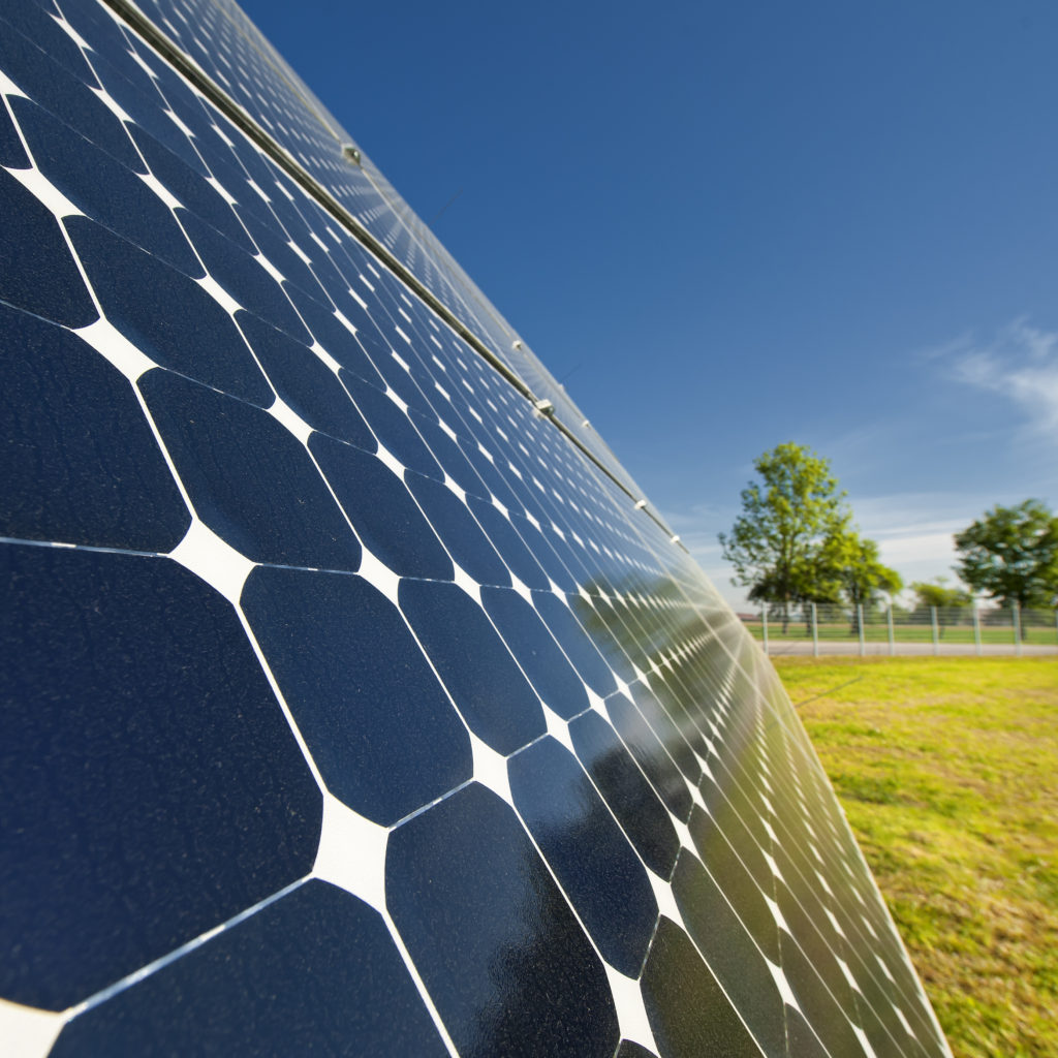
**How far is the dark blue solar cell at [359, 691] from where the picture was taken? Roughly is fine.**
about 11 in

